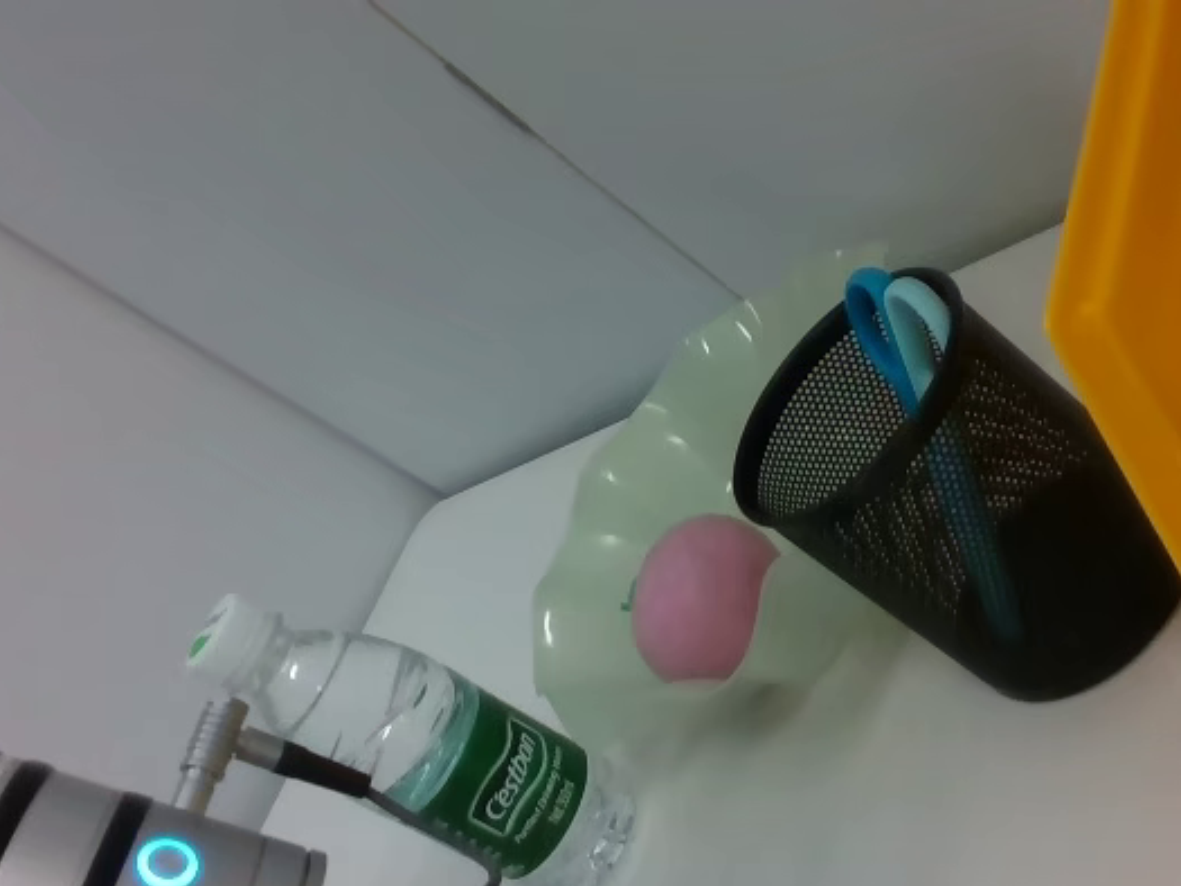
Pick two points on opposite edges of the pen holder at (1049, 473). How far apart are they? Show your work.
Physical size ≈ 12.8 cm
Edges: (797, 348), (1124, 663)
Apparent size = √((1124 − 797)² + (663 − 348)²) = 454 px
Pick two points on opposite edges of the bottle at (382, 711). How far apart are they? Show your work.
Physical size ≈ 17.7 cm
Edges: (216, 608), (619, 858)
Apparent size = √((619 − 216)² + (858 − 608)²) = 474 px
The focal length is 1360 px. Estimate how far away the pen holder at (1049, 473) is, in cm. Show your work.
Depth = focal length × physical size / apparent size = 1360 × 12.8 / 454 = 38.3 cm
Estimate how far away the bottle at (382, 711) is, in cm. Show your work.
Depth = focal length × physical size / apparent size = 1360 × 17.7 / 474 = 50.8 cm
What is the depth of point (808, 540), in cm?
36.1
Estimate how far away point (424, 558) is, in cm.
94.8
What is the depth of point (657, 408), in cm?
60.5
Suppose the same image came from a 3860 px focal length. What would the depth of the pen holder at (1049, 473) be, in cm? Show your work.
Depth = focal length × physical size / apparent size = 3860 × 12.8 / 454 = 108.8 cm
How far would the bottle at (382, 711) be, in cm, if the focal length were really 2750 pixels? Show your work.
Depth = focal length × physical size / apparent size = 2750 × 17.7 / 474 = 102.7 cm
